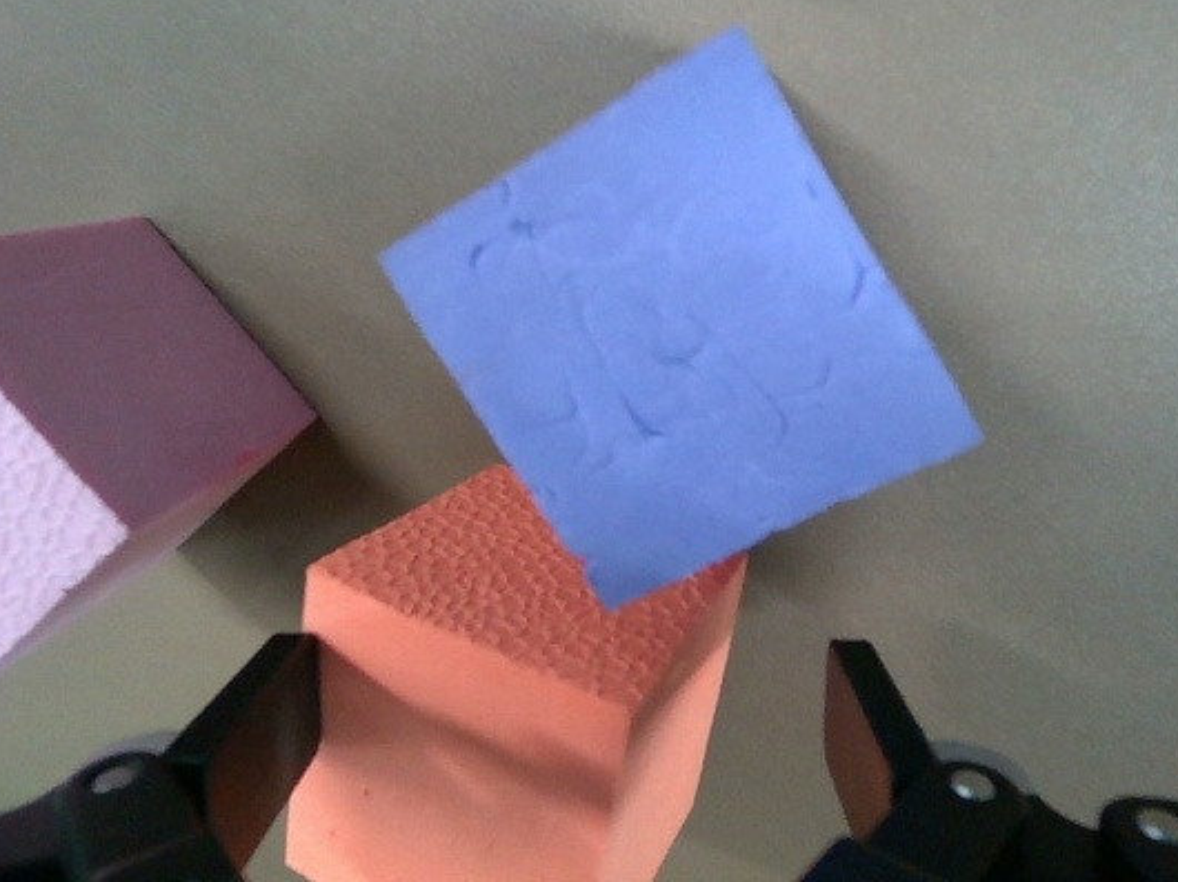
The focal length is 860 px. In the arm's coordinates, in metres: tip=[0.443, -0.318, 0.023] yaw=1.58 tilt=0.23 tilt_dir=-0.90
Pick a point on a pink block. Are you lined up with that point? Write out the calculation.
Pink block: at (96, 403)
Going straight down, the gripper lands at: (575, 683)
Error right in the picture ≈ -0.079 m
Error up in the picture ≈ 0.058 m
Picture right, in the arm's axes = (cos(yaw), sin(yaw)) = (cos(1.58), sin(1.58)) = (-0.009, 1.000)
Picture up, in the arm's axes = (-sin(yaw), cos(yaw)) = (-1.000, -0.009)
Move = error right × picture right + error up × picture up = -0.079 × (-0.009, 1.000) + 0.058 × (-1.000, -0.009) = (-0.057, -0.080) m
New position = tip + move = (0.443, -0.318) + (-0.057, -0.080) = (0.386, -0.398) m
Distance to move = √((-0.057)² + (-0.080)²) = 0.098 m
Lined up (within 0.02 m)? 0.098 ≥ 0.02, so no
